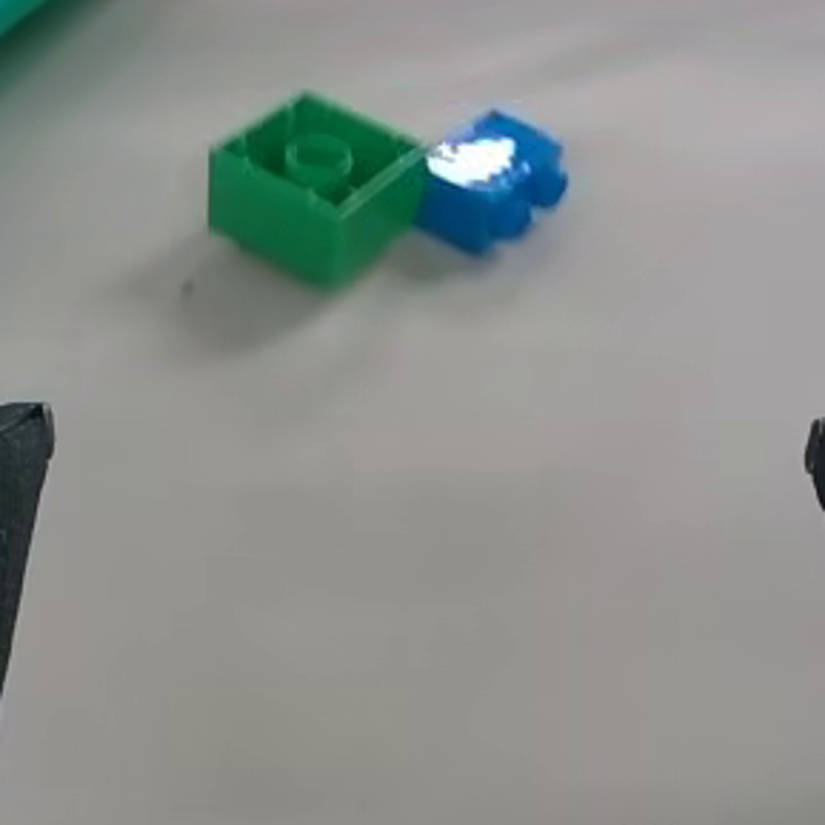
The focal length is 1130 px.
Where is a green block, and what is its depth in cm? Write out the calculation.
Location: (318, 186)
Edge pixels: (218, 146), (405, 231)
Apparent span = √((405 - 218)² + (231 - 146)²) = 205 px
Real span ≈ 4.1 cm
Depth = focal length × real span / apparent span = 1130 × 4.1 / 205 = 22.6 cm
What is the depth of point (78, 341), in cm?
21.1
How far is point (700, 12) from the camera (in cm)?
32.6
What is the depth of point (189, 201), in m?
0.243
